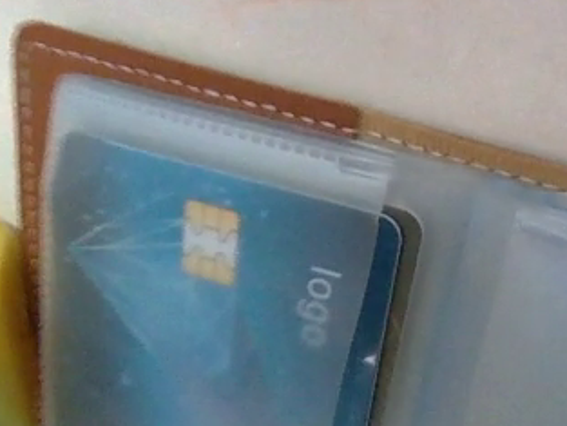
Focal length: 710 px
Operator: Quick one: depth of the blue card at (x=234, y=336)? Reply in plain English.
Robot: Roughly 4.0 inches from the viewpoint.
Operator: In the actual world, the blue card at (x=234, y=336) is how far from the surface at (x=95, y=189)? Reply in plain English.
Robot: My estimate is 1.2 inches.
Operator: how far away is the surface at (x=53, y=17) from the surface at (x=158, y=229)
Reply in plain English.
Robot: Straight line: 1.6 inches.
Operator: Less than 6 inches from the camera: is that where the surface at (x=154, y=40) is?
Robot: Yes
